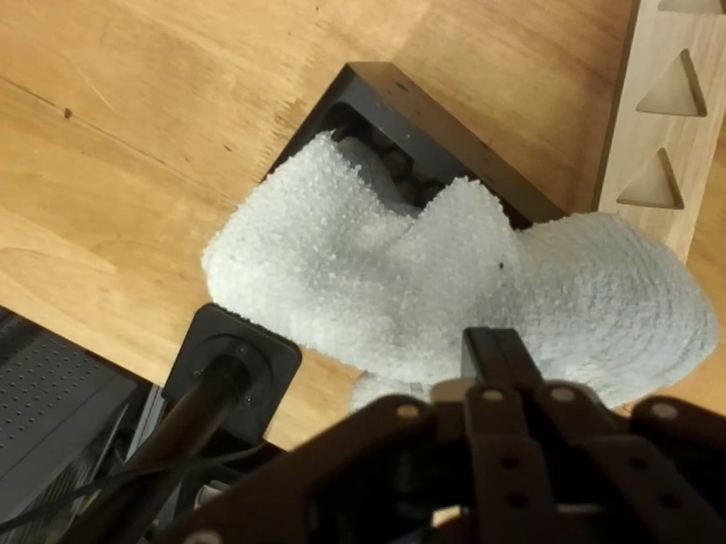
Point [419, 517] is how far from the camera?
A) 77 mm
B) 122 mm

B) 122 mm

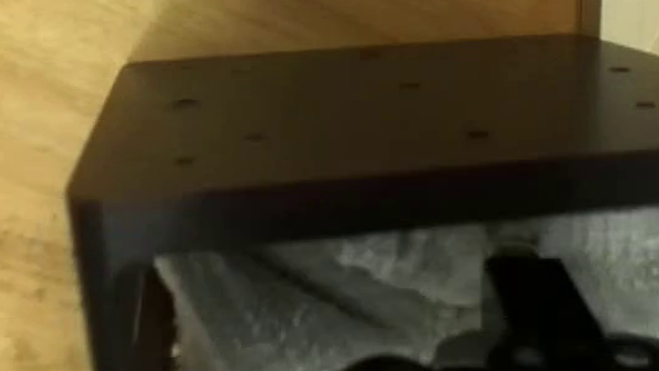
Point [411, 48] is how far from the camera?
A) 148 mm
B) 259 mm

B) 259 mm

